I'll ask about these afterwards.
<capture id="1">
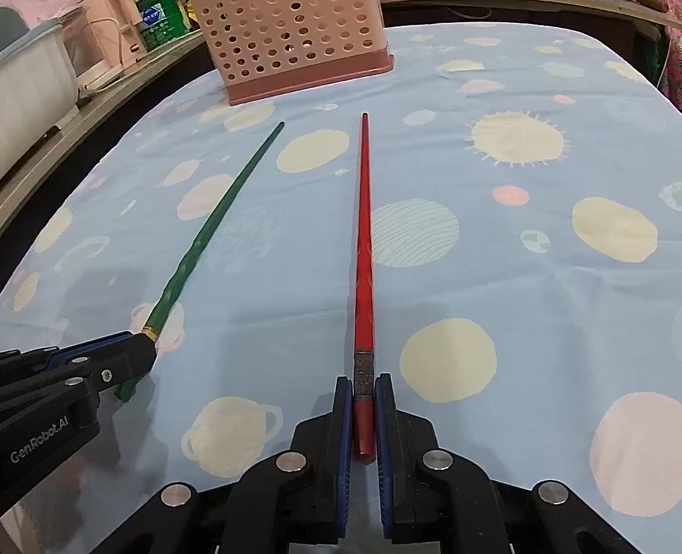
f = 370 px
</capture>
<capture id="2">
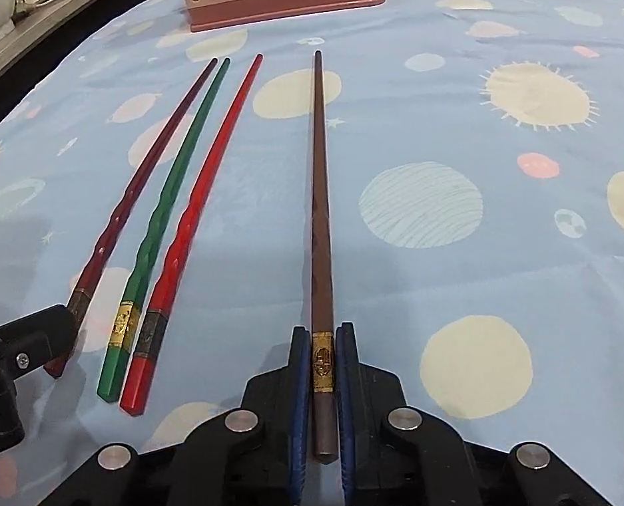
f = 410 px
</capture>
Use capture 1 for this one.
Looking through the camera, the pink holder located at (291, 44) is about 12.4 in away.
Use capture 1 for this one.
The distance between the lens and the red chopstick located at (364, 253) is 6.6 in.
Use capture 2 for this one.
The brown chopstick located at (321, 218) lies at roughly 6.2 in from the camera.
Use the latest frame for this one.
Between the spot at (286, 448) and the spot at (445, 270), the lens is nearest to the spot at (286, 448).
